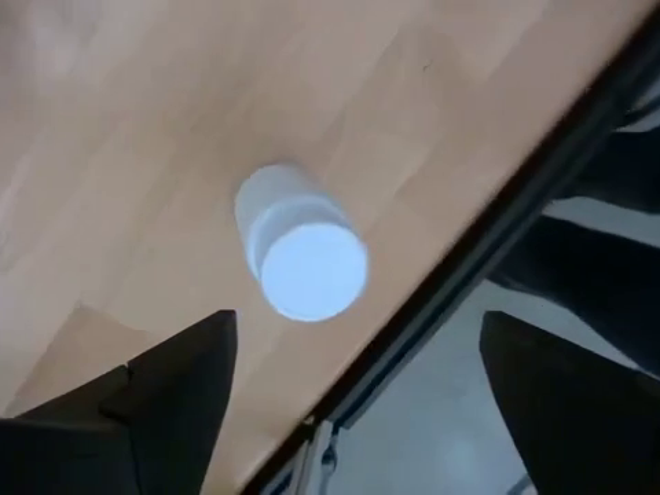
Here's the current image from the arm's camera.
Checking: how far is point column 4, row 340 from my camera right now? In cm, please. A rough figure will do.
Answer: 20 centimeters.
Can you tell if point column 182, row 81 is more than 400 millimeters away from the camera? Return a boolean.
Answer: False
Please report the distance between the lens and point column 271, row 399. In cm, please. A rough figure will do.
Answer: 26 centimeters.
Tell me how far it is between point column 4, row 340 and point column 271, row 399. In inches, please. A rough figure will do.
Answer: 5 inches.
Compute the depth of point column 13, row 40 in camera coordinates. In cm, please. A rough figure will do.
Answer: 16 centimeters.
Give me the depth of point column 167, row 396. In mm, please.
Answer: 69 millimeters.
